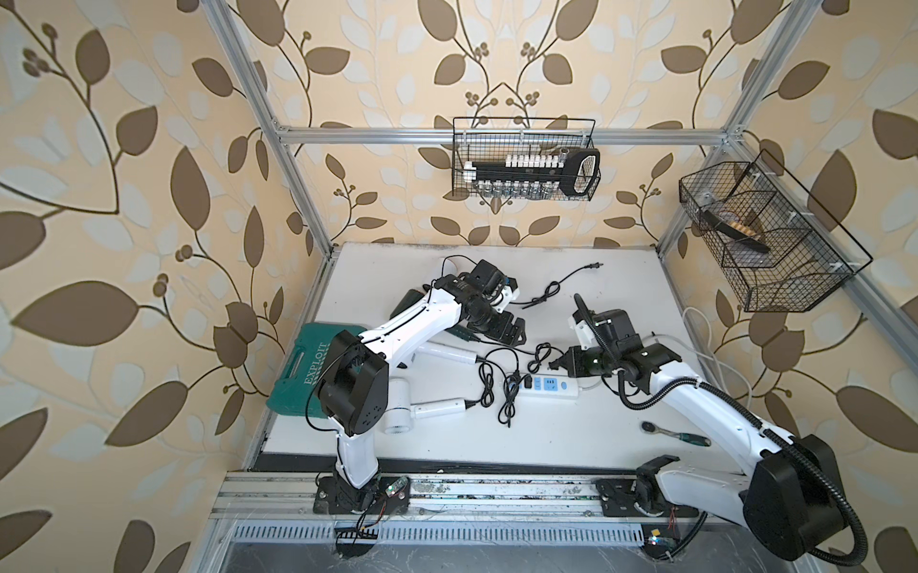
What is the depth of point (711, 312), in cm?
101.0
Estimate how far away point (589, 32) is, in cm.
76.6
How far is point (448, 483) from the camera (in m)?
0.778
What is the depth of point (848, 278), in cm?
60.8
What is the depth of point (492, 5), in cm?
73.8
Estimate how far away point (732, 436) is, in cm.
45.7
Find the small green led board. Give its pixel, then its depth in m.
(396, 485), 0.758 m
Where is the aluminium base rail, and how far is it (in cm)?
(241, 495), 77.1 cm
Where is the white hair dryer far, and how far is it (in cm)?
(553, 288), 111.0 cm
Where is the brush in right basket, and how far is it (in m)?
(753, 240), 0.767 m
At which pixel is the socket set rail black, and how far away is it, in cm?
(574, 170), 84.9 cm
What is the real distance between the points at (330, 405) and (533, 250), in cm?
88.3
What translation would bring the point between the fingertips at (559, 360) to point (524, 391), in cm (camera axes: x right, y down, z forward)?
-8.1, 8.4, 2.8
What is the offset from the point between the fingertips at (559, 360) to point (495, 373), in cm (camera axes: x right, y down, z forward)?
-14.9, 5.2, 8.6
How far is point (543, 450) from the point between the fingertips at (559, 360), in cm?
20.6
